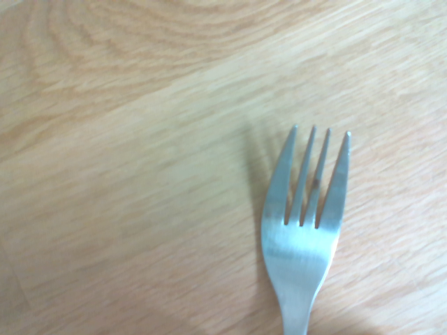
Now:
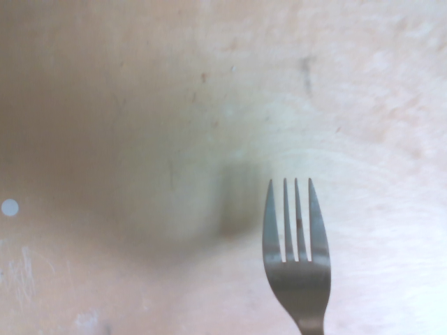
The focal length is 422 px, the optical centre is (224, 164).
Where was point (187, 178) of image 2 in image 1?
out of view
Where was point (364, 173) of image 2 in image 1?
out of view
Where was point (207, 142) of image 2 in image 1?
out of view
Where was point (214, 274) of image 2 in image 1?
out of view
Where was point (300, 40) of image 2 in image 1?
out of view
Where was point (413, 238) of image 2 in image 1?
out of view
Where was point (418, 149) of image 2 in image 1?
out of view
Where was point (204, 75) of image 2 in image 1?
out of view
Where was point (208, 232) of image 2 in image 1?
out of view
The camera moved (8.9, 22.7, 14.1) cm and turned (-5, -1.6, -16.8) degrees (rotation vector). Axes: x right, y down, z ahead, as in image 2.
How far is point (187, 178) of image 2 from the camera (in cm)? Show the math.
Same point in image 1: out of view, so can't triangulate
Estimated depth: about 20.5 cm
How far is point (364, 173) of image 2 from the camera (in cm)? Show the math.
Same point in image 1: out of view, so can't triangulate
Estimated depth: about 20.8 cm
